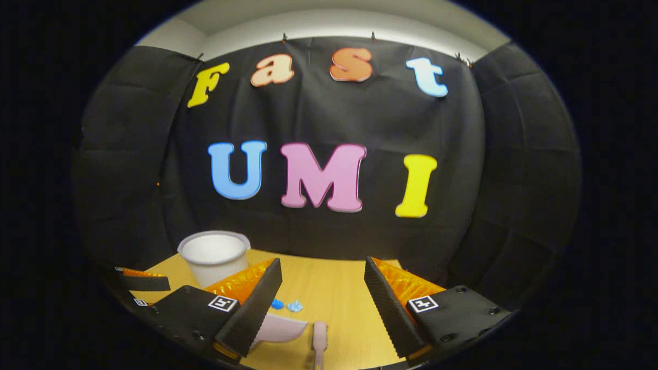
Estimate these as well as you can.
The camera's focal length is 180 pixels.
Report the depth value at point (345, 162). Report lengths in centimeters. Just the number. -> 77.8
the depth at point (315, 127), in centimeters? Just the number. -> 76.0
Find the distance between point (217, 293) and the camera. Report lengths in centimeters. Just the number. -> 6.9
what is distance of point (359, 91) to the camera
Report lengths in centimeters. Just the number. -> 71.9
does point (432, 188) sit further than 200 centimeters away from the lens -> No
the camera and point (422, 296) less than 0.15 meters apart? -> Yes
